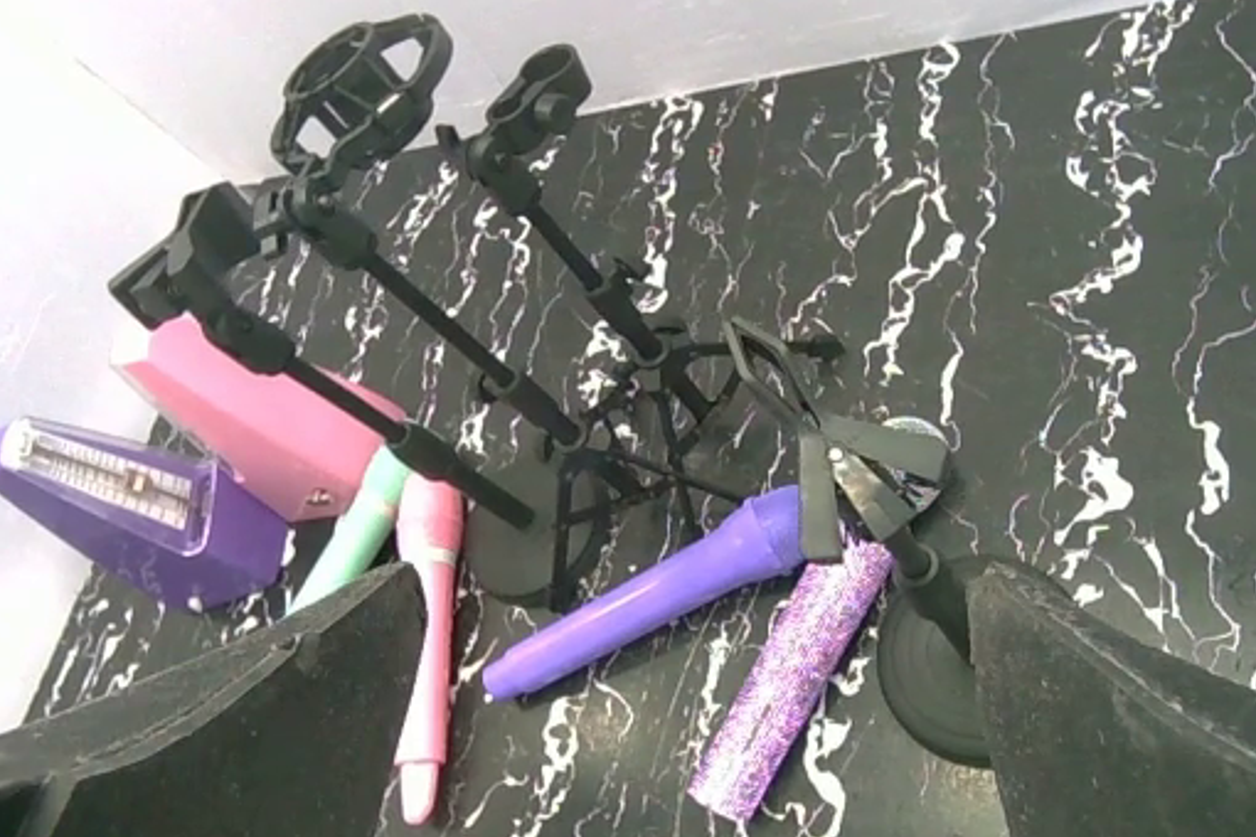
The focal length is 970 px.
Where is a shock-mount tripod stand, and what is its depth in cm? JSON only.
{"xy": [538, 530], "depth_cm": 64.6}
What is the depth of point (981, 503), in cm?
54.3
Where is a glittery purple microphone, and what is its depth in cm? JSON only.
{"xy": [833, 596], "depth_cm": 51.8}
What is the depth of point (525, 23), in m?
0.772
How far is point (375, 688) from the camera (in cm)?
13.0
